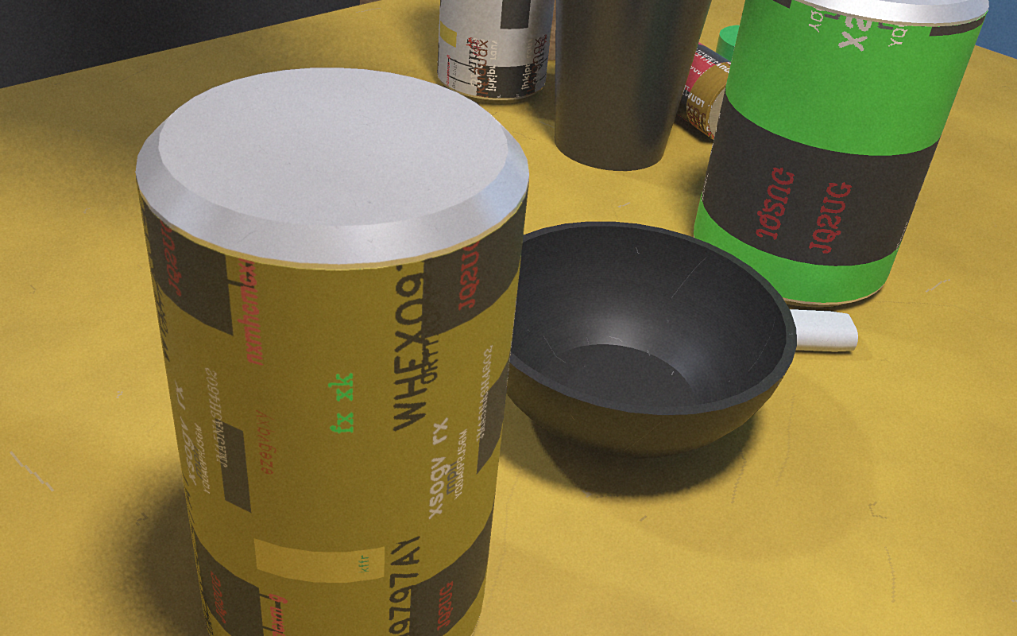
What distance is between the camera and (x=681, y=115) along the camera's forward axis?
0.467 metres

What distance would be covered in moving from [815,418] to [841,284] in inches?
2.43

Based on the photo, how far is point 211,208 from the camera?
14.9cm

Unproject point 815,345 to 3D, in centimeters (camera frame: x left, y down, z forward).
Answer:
(-10.2, 0.9, 33.2)

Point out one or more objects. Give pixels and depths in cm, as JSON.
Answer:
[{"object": "bowl", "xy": [642, 339], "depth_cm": 32.4}]

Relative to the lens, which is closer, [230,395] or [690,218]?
[230,395]

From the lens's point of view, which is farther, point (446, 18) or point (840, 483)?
point (446, 18)

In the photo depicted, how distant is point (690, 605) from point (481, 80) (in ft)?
0.941

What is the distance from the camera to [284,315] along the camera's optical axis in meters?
0.151

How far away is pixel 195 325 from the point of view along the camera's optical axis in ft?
0.526

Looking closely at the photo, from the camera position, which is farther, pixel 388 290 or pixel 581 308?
pixel 581 308

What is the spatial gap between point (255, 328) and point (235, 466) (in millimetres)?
33

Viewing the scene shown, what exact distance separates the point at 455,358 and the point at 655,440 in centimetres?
10.3

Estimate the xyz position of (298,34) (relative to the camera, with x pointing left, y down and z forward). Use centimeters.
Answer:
(11.0, -14.8, 52.2)

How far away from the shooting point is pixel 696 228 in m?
0.379

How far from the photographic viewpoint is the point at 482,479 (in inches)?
7.76

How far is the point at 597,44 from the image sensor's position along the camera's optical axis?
15.51 inches

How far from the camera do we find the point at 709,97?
17.43 inches
